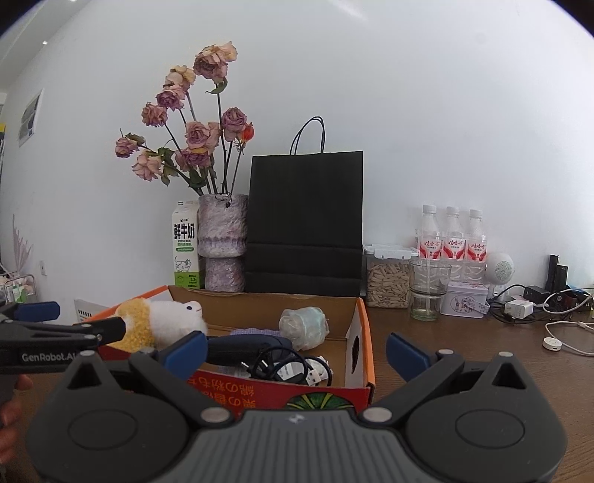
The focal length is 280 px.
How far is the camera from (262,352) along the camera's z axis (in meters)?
0.228

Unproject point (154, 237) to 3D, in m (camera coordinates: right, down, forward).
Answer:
(-0.461, -0.100, 0.803)

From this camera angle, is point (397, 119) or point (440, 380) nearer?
point (440, 380)

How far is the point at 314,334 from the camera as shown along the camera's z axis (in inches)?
13.97

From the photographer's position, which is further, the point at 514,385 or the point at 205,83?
the point at 205,83

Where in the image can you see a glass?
[429,294]

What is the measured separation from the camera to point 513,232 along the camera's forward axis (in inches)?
21.69

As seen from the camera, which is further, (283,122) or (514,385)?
(283,122)

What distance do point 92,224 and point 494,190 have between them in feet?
4.466

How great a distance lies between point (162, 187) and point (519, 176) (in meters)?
1.037

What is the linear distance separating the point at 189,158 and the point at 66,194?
0.932 metres

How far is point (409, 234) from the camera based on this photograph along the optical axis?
625mm

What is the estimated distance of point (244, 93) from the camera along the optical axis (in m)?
0.654

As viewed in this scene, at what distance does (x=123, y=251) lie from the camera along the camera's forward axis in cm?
85.2

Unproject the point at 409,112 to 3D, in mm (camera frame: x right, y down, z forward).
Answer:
(279, -387, 568)

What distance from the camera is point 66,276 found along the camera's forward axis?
0.987 m

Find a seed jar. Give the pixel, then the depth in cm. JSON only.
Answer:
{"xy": [388, 279], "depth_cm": 55.3}

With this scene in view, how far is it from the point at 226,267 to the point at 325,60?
0.611 m

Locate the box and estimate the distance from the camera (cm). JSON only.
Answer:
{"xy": [366, 334], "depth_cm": 27.0}

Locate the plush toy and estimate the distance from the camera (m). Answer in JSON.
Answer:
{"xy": [167, 321], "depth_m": 0.289}

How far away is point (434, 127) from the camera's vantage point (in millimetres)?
560
